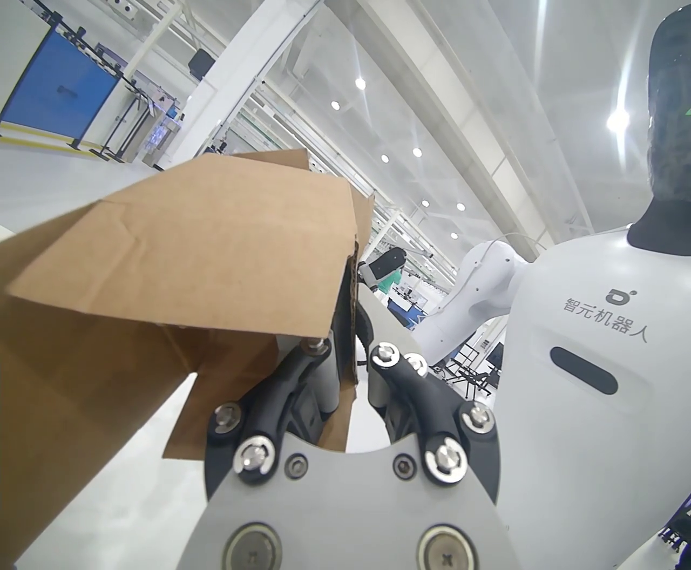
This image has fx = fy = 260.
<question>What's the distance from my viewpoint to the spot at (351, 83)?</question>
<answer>4.96 m or so.</answer>
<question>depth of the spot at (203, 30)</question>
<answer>Somewhere near 4.53 m.</answer>
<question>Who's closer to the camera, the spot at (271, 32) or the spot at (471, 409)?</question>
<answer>It looks like the spot at (471, 409) is nearer.</answer>
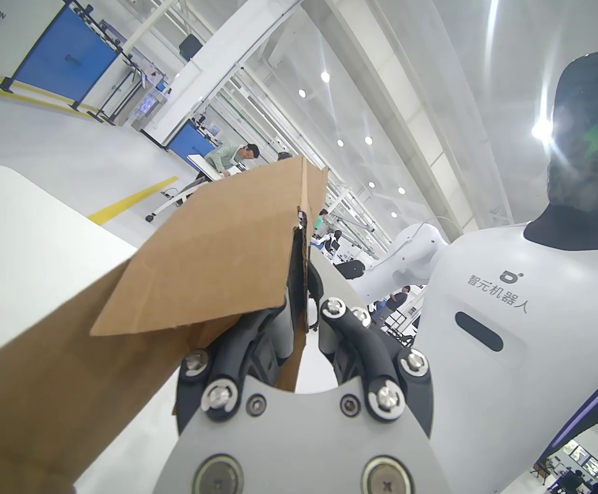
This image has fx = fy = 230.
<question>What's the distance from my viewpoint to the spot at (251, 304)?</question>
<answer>0.08 m or so.</answer>
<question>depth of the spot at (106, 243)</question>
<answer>Somewhere near 0.47 m.</answer>
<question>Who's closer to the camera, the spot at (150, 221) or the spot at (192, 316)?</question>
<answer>It looks like the spot at (192, 316) is nearer.</answer>
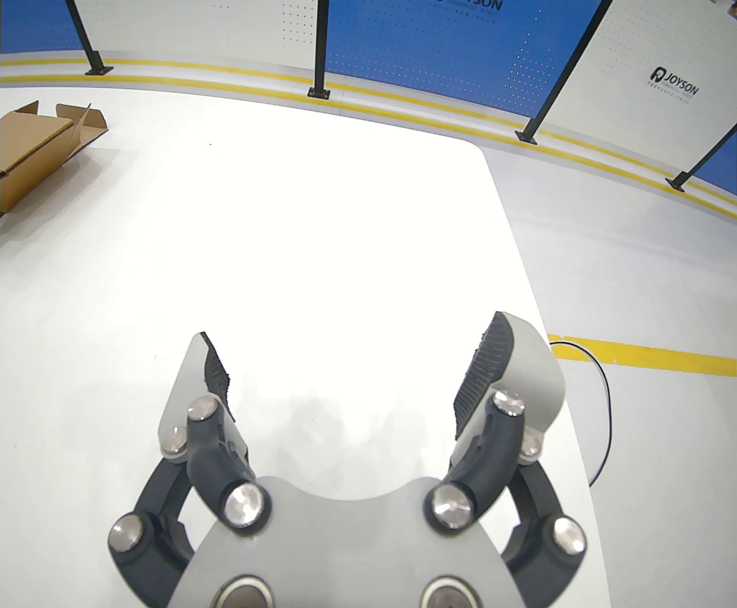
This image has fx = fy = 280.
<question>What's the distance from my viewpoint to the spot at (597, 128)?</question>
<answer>1.83 m or so.</answer>
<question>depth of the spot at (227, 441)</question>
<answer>Somewhere near 0.08 m.</answer>
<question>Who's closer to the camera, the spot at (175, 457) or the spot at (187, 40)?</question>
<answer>It looks like the spot at (175, 457) is nearer.</answer>
